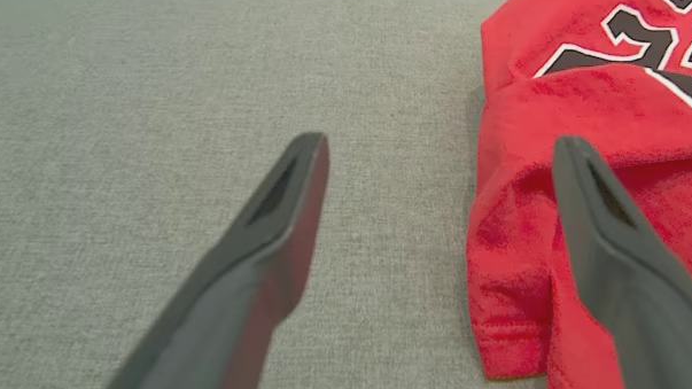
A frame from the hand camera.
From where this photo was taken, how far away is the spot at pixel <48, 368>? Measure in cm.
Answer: 20.7 cm
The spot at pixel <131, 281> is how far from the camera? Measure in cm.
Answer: 22.8 cm
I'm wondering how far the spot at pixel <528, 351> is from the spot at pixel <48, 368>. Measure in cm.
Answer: 16.3 cm
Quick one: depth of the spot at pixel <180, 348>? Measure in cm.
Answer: 7.1 cm
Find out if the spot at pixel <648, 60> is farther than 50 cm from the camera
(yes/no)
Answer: no
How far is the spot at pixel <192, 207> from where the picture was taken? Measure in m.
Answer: 0.252 m
